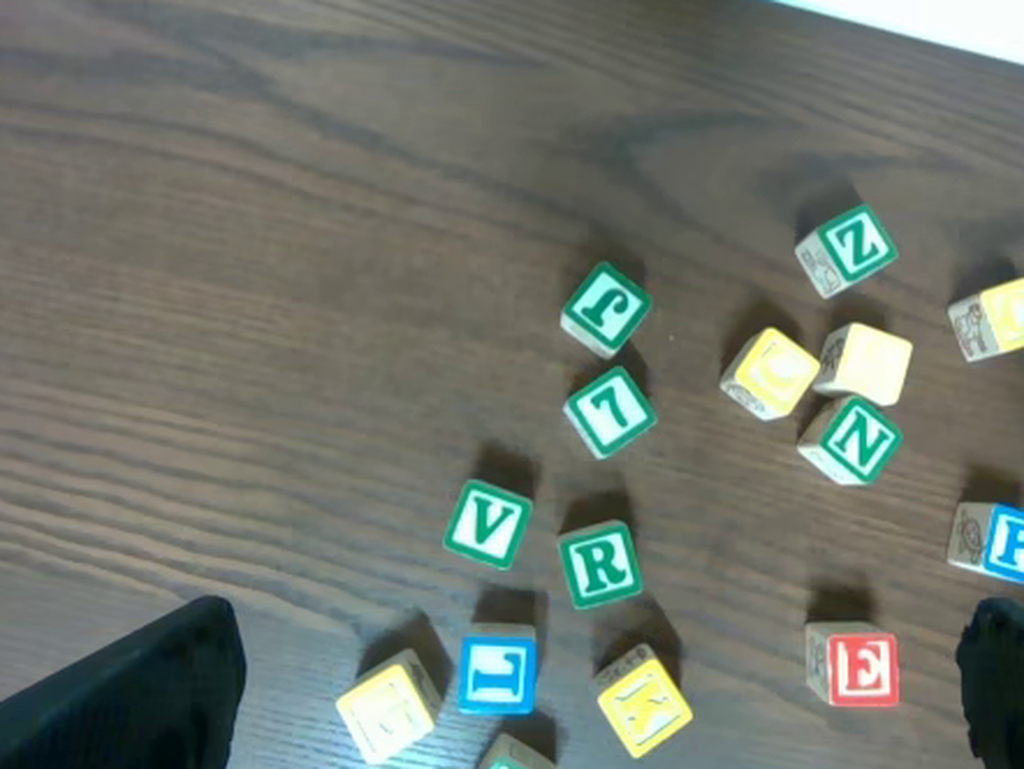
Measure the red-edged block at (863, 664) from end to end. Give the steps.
Actual span ≈ 3.8 cm
Opposite edges: (807, 664), (897, 664)
Span in the image = 897 - 807 = 90 px
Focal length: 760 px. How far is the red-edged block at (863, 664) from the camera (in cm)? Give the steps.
Distance = focal length * actual span / span in the image = 760 * 3.8 / 90 = 32.1 cm
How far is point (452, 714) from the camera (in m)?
0.34
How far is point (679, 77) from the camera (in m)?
0.39
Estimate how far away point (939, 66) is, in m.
0.40
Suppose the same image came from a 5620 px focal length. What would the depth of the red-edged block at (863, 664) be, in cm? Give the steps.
Distance = focal length * actual span / span in the image = 5620 * 3.8 / 90 = 237.3 cm
